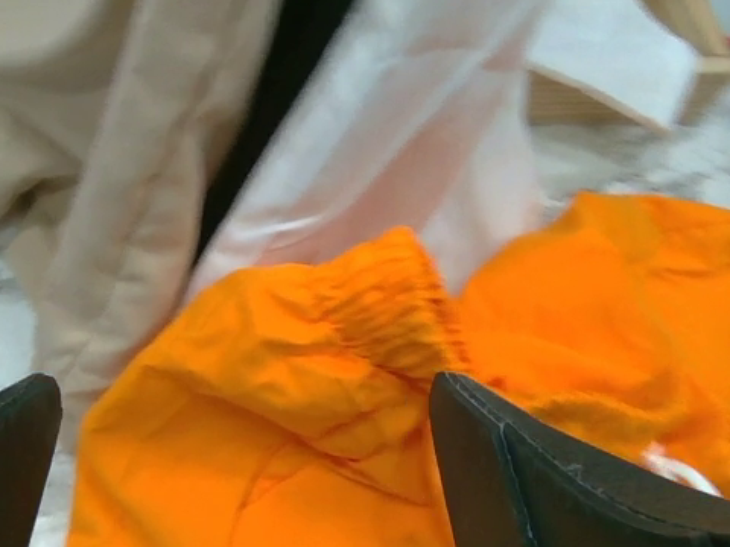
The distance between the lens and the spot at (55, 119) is 29.2 cm.
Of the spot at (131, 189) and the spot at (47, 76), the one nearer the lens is the spot at (131, 189).
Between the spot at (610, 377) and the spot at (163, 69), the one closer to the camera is the spot at (163, 69).
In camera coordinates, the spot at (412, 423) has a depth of 26.2 cm.
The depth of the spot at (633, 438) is 25.2 cm.
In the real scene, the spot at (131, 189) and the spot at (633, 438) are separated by 20.1 cm, point to point.
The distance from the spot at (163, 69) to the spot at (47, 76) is 11.5 cm.
